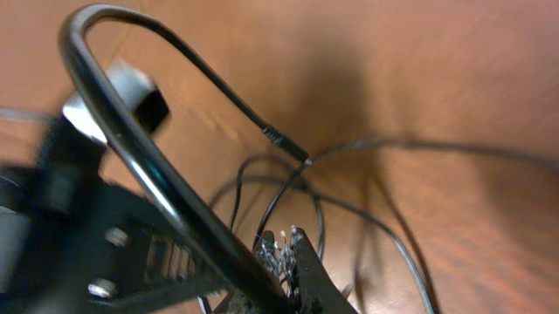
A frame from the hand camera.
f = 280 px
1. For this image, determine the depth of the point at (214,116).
381 millimetres
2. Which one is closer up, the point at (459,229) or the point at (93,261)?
The point at (93,261)
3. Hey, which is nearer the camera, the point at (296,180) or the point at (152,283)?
The point at (152,283)
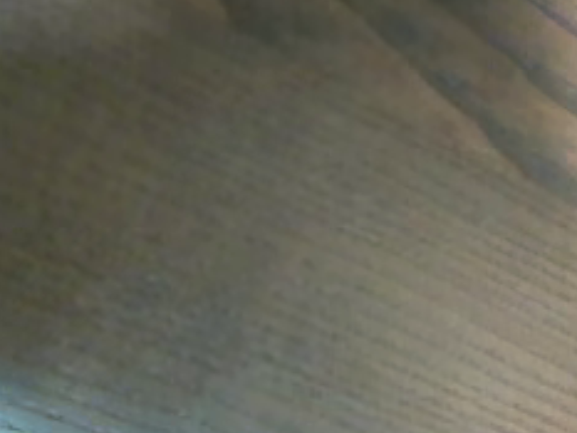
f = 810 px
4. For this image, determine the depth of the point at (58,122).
161 millimetres
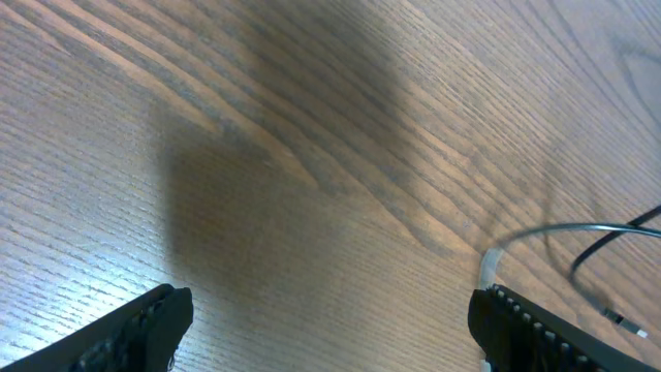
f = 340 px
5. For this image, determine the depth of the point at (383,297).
205 millimetres
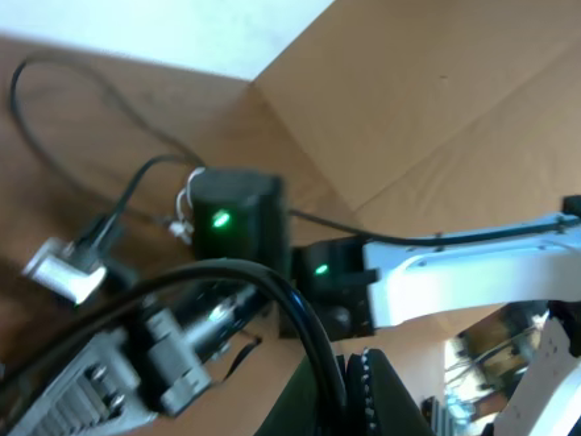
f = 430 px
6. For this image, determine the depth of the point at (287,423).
63 millimetres
